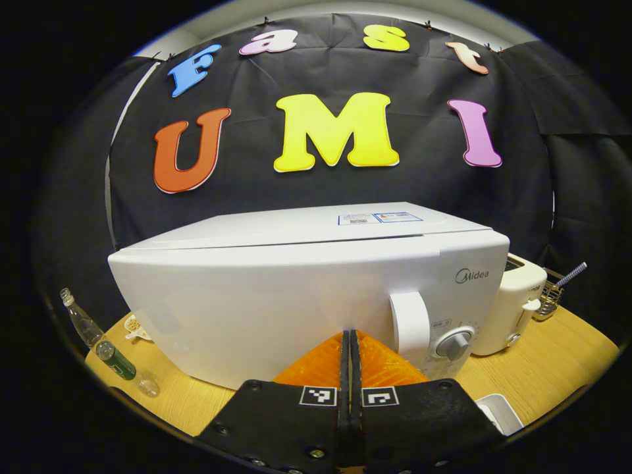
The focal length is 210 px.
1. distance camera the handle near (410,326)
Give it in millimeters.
103
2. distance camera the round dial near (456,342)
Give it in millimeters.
123
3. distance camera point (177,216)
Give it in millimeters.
556
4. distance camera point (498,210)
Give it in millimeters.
487
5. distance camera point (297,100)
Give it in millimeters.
508
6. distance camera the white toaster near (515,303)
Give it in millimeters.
155
